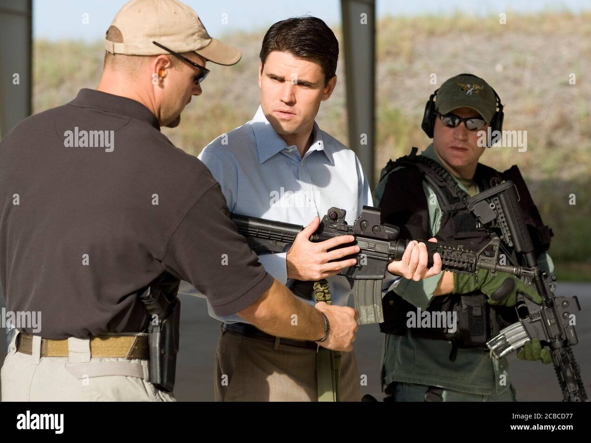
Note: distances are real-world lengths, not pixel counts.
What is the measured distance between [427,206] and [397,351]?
2.04ft

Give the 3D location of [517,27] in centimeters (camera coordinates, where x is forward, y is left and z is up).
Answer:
(1379, -419, 367)

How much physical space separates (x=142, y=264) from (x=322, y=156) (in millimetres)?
1067

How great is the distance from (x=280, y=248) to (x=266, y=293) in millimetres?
453

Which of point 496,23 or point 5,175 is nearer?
point 5,175

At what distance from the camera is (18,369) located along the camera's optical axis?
1993mm

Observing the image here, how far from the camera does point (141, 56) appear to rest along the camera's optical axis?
1.98 m

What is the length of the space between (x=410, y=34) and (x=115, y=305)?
1328cm

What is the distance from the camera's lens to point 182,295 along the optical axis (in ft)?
31.6

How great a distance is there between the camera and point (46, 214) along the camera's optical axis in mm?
1869

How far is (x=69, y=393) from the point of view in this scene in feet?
6.27

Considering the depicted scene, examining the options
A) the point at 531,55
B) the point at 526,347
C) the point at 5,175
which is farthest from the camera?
the point at 531,55

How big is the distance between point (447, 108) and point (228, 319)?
141cm

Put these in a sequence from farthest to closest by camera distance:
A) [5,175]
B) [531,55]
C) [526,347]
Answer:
[531,55], [526,347], [5,175]

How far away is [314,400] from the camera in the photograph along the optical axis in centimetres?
257

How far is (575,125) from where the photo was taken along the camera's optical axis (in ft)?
42.2

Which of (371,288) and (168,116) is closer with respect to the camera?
(168,116)

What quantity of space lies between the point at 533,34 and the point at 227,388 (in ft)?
42.0

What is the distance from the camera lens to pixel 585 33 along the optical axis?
13.6 meters

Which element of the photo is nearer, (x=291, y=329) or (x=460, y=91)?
(x=291, y=329)

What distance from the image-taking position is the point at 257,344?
253cm

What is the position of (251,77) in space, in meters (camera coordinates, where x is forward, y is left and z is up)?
(14.55, 0.89, 2.87)

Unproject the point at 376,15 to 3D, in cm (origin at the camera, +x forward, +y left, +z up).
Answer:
(889, -98, 250)
